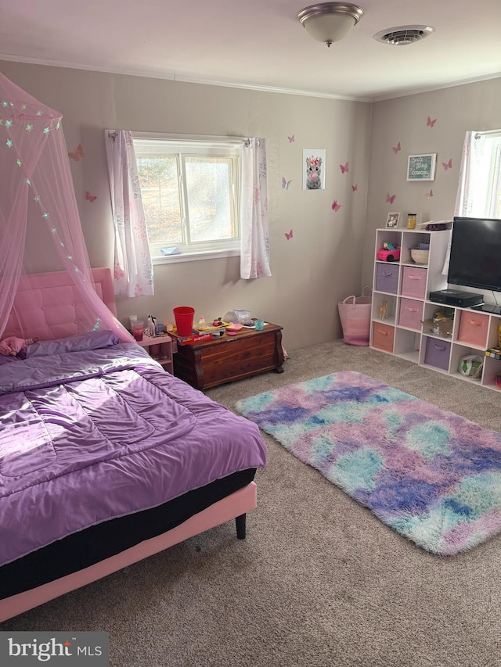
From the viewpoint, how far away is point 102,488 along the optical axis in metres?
1.96

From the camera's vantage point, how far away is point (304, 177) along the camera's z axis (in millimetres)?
4996

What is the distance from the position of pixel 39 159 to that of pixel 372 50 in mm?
2321

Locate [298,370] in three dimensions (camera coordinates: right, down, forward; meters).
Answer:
(0.46, 0.35, 4.68)

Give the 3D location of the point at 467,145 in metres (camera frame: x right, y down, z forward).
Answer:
(1.90, -1.64, 4.24)

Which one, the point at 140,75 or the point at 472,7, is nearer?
the point at 472,7

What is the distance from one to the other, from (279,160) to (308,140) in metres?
0.42

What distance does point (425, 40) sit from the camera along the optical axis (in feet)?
10.2

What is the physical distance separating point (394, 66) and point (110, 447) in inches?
138

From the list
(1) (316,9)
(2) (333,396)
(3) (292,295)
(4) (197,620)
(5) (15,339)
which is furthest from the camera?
(3) (292,295)

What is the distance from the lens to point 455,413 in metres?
3.75

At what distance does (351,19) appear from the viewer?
256 cm

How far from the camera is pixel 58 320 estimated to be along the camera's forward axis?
3.52m

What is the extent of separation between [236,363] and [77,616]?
2542mm

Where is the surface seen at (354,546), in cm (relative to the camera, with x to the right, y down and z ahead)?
(52, 106, 241)

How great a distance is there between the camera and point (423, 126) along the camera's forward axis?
188 inches

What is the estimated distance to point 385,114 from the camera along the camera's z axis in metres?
5.14

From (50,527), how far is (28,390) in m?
1.26

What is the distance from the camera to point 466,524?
2.51 m

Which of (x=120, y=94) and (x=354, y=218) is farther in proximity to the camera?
(x=354, y=218)

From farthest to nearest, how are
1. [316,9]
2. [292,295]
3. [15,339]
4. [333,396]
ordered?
1. [292,295]
2. [333,396]
3. [15,339]
4. [316,9]

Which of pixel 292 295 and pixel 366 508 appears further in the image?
pixel 292 295

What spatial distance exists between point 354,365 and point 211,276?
1.64 m
